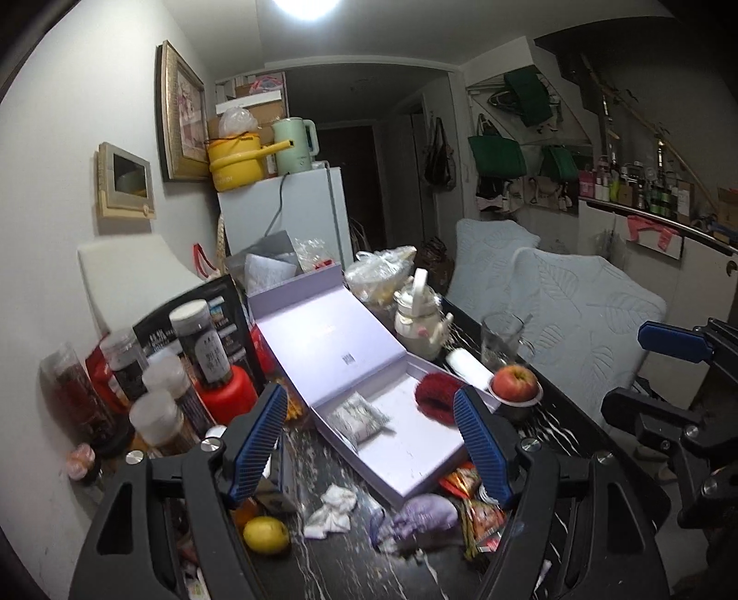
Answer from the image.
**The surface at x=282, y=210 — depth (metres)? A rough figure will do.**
1.03 m.

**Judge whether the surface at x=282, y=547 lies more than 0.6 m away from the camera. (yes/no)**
No.

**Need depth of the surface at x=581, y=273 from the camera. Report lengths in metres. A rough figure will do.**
0.54 m.

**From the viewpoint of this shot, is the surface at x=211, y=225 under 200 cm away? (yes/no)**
Yes.

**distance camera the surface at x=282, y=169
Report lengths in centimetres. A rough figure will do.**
101 cm.

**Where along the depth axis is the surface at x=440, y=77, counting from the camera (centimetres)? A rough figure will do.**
163 cm.

